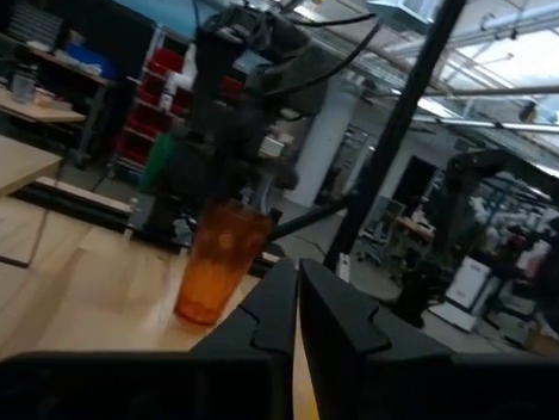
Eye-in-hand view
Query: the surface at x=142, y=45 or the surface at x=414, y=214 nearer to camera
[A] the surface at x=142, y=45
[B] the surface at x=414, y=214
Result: [A] the surface at x=142, y=45
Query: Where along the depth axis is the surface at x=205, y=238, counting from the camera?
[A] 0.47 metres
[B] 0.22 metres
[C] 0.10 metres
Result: [A] 0.47 metres
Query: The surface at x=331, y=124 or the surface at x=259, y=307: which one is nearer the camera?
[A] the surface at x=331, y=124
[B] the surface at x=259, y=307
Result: [B] the surface at x=259, y=307
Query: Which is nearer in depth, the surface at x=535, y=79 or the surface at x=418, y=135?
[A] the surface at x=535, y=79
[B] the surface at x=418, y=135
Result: [A] the surface at x=535, y=79
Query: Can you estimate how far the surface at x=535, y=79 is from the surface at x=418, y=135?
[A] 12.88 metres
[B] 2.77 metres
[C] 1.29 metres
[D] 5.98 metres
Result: [C] 1.29 metres
